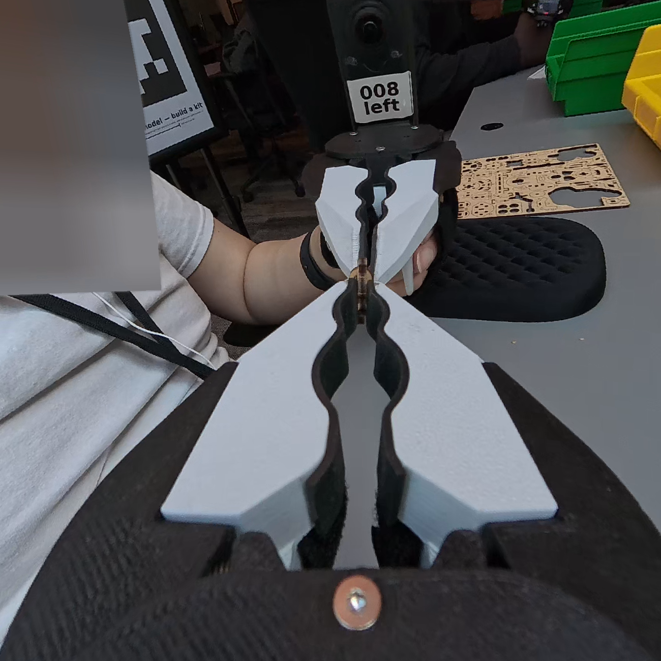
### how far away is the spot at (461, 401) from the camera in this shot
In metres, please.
0.083 metres

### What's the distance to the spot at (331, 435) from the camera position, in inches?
3.1 inches

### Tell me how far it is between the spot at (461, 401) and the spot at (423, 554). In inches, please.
5.4 inches

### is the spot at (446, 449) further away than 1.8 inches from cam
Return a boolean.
true

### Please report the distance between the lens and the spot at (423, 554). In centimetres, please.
18.8 centimetres

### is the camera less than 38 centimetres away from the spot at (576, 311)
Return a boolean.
true

